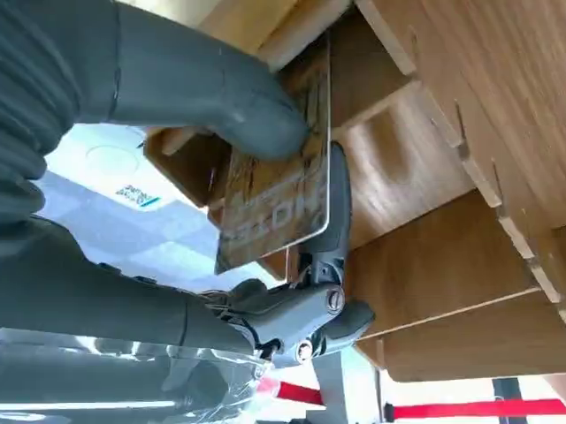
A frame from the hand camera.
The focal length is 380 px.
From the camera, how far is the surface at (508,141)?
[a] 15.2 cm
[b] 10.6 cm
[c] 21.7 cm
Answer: a
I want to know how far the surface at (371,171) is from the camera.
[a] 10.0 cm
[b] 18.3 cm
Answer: b
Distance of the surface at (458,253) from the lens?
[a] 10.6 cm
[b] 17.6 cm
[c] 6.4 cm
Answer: b
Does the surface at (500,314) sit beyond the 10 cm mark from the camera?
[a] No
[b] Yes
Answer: b
